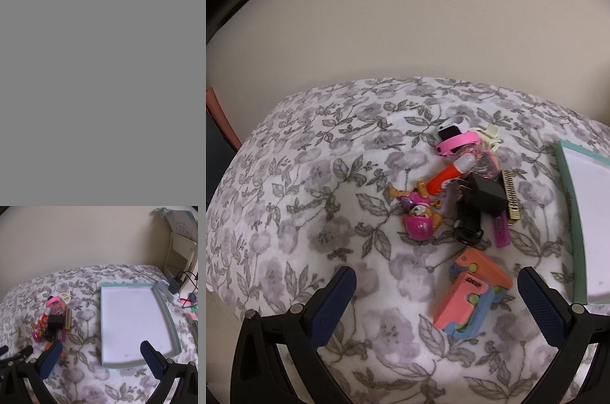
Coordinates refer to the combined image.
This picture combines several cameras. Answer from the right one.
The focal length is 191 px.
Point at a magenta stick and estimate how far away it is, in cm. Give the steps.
Position in the image: (501, 233)
Endpoints: (499, 215), (503, 247)
Size in the image = √((503 - 499)² + (247 - 215)²) = 32 px
Real size ≈ 4.0 cm
Distance from the camera = focal length · real size / size in the image = 191 · 4.0 / 32 = 23.9 cm
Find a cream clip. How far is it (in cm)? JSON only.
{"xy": [491, 135], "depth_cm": 28.8}
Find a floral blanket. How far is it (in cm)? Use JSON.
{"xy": [312, 193], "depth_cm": 26.3}
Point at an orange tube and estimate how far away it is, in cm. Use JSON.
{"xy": [447, 177], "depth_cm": 23.1}
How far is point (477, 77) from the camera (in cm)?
41.4
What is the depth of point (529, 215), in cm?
24.7
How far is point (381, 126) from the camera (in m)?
0.330
